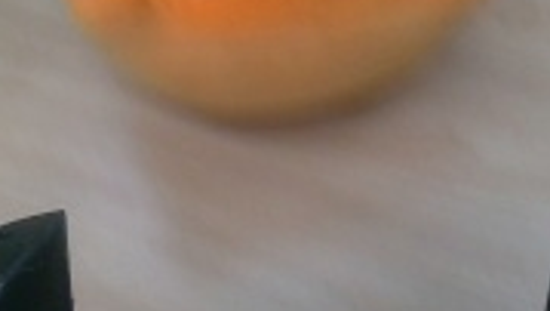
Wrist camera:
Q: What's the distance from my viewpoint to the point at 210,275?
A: roughly 203 millimetres
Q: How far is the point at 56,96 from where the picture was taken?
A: roughly 249 millimetres
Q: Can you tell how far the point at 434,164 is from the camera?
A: roughly 220 millimetres
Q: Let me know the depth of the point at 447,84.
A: roughly 237 millimetres
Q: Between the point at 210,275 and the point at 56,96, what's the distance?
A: roughly 97 millimetres
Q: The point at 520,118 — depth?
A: roughly 227 millimetres
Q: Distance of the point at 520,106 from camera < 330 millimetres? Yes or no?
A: yes
